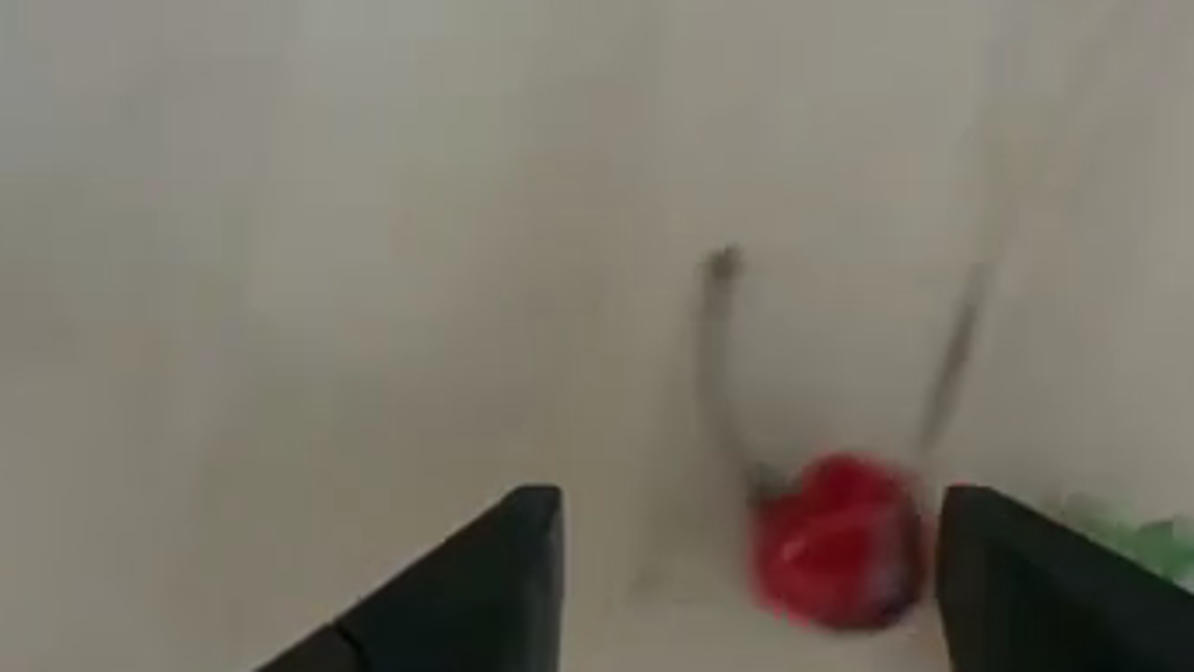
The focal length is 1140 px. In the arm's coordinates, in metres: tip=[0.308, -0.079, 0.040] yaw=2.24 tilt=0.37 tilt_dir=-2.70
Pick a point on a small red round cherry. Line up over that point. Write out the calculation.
Small red round cherry: pixel (842, 544)
Spot straight below the gripper: (661, 481)
Gap right in the picture ≈ 0.023 m
Gap up in the picture ≈ -0.007 m
Picture right, in the arm's axes = (cos(yaw), sin(yaw)) = (cos(2.24), sin(2.24)) = (-0.620, 0.784)
Picture up, in the arm's axes = (-sin(yaw), cos(yaw)) = (-0.784, -0.620)
Move = gap right × picture right + gap up × picture up = 0.023 × (-0.620, 0.784) + (-0.007) × (-0.784, -0.620) = (-0.009, 0.022) m
Goal = tip + move = (0.308, -0.079) + (-0.009, 0.022) = (0.299, -0.057) m
Length of the move = √((-0.009)² + 0.022²) = 0.024 m
Already lined up (within 0.02 m)? 0.024 ≥ 0.02, so no
